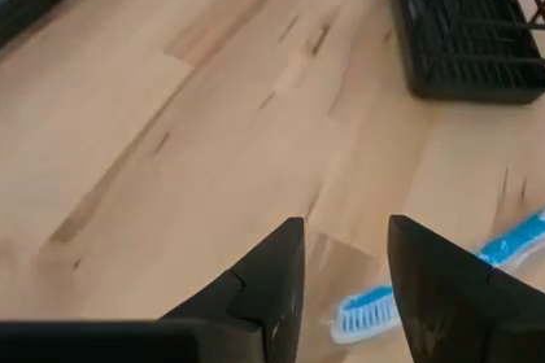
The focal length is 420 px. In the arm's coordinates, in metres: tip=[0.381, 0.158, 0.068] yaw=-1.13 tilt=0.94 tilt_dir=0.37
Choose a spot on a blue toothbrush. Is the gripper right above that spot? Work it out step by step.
Blue toothbrush: at (367, 318)
Going straight down, the gripper lands at: (318, 309)
Gap right in the image ≈ 0.018 m
Gap up in the image ≈ -0.005 m
Image right, in the arm's axes = (cos(yaw), sin(yaw)) = (cos(-1.13), sin(-1.13)) = (0.427, -0.904)
Image up, in the arm's axes = (-sin(yaw), cos(yaw)) = (0.904, 0.427)
Move = gap right × image right + gap up × image up = 0.018 × (0.427, -0.904) + (-0.005) × (0.904, 0.427) = (0.003, -0.018) m
New position = tip + move = (0.381, 0.158) + (0.003, -0.018) = (0.384, 0.140) m
Length of the move = √(0.003² + (-0.018)²) = 0.018 m
Lined up (within 0.02 m)? 0.018 < 0.02, so yes
